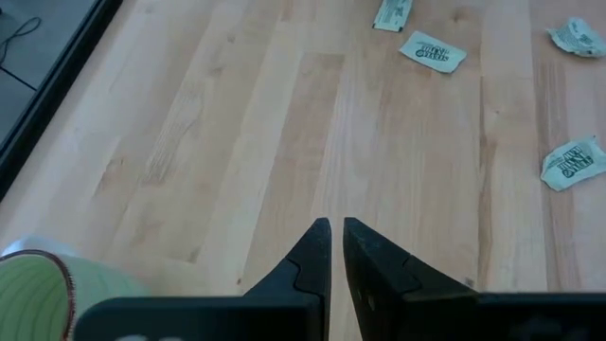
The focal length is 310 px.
> Shift needed to aim at the round green cup, excluding any forward motion?
left: 19.8 cm and down: 9.2 cm
> Range to the white-and-green Stevia packet at x=575, y=162?
25.4 cm
> How far in front of the end effector tip, along its axis, is the round green cup?
7.7 cm
> In this wrist-cam shot, is the white-and-green Stevia packet at x=575, y=162 right of the fingers?
yep
